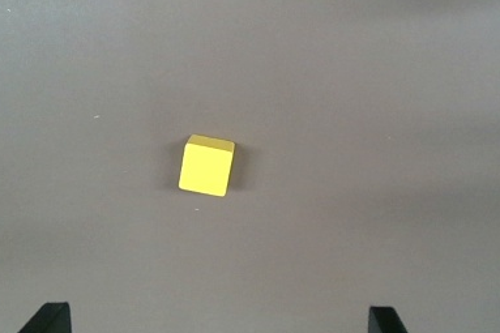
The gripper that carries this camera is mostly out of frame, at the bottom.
how far is the block away from the gripper tips
A rough figure will do.
Roughly 36 centimeters

